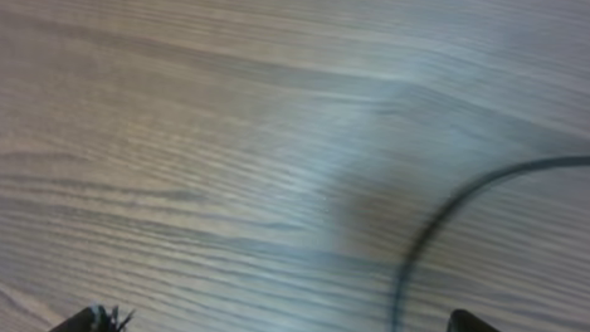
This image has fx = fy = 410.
**Could you check which is nearer to the camera, the surface at 438,68 or the surface at 196,223?**
That would be the surface at 438,68.

**Say the depth of the surface at 312,255. (in millimeters) Roughly is fine.**
It's about 257 millimeters away.

**Which is farther from the spot the photo was taken from, the surface at 201,215 or the surface at 573,66?**
It's the surface at 201,215.

**what depth is the surface at 295,213 at
(in millimeters) Roughly is fine.**
Its depth is about 259 millimeters.

**Range to the surface at 516,176 (millimeters)? Roughly is fine.**
It's about 228 millimeters away.

